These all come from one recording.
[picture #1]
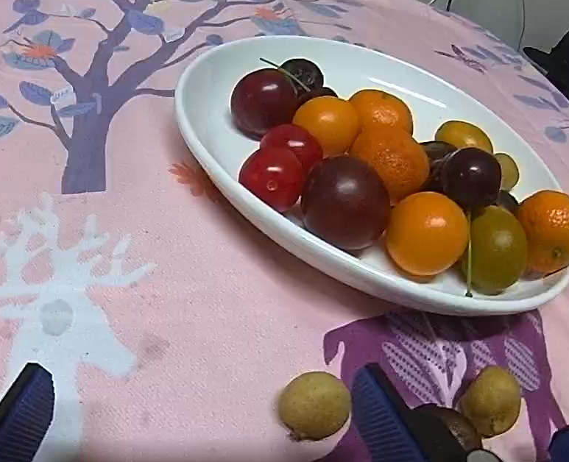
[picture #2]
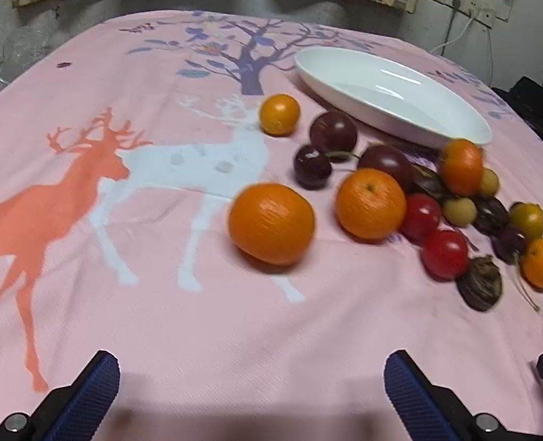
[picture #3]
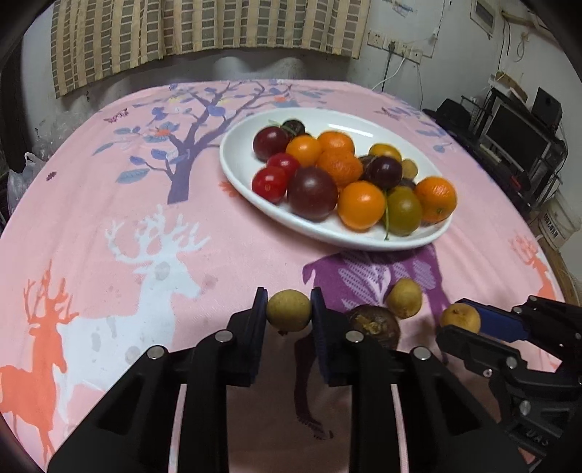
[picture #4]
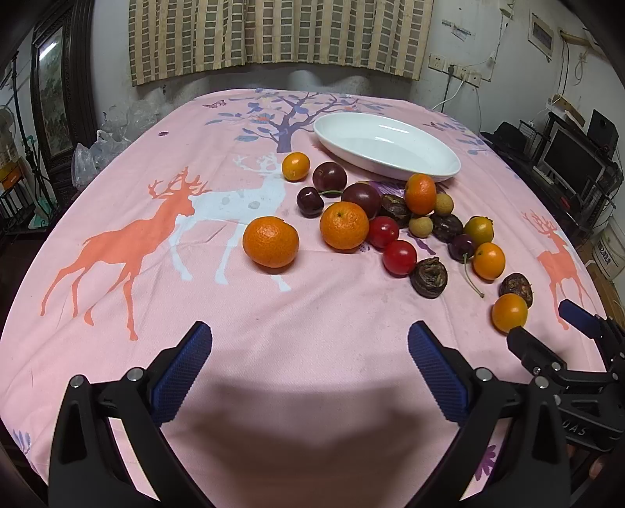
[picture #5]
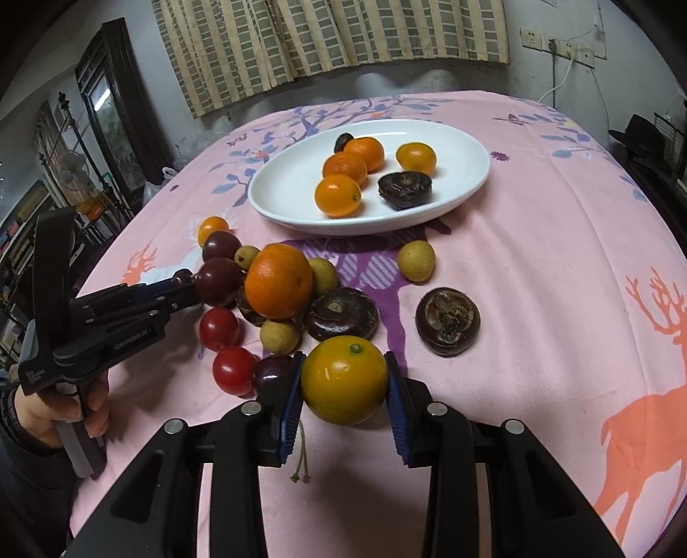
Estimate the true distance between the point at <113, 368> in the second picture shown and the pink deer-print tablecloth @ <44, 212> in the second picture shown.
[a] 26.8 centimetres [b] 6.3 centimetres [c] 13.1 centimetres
[c] 13.1 centimetres
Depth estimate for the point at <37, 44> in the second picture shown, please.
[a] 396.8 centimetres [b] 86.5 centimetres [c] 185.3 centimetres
[b] 86.5 centimetres
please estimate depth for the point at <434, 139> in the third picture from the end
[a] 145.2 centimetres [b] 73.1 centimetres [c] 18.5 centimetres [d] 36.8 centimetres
[d] 36.8 centimetres
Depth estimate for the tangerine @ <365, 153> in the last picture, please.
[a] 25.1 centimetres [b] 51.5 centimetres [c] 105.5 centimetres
[a] 25.1 centimetres
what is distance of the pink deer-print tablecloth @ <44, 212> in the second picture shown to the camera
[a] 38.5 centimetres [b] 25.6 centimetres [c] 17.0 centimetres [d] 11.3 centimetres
[c] 17.0 centimetres
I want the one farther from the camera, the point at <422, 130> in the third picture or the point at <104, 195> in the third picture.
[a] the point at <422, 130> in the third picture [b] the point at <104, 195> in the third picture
[a] the point at <422, 130> in the third picture
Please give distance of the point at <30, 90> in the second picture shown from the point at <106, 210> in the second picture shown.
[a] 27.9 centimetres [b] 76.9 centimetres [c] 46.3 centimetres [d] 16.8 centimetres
[a] 27.9 centimetres
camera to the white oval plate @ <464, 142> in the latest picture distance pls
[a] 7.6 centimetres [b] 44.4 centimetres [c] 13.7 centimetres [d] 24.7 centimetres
[d] 24.7 centimetres
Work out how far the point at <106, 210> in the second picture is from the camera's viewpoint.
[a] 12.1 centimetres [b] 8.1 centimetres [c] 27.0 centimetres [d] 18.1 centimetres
[d] 18.1 centimetres
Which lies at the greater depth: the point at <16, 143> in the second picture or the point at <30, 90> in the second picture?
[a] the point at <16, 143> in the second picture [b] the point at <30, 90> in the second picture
[b] the point at <30, 90> in the second picture
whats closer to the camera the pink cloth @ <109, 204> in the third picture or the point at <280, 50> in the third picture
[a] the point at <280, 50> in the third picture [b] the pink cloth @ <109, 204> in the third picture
[b] the pink cloth @ <109, 204> in the third picture
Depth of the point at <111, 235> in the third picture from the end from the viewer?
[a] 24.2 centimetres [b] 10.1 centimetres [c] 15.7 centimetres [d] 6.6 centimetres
[c] 15.7 centimetres
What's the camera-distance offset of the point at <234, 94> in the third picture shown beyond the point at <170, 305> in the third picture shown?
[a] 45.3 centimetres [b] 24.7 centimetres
[b] 24.7 centimetres
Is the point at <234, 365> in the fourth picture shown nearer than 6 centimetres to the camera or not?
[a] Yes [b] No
[b] No
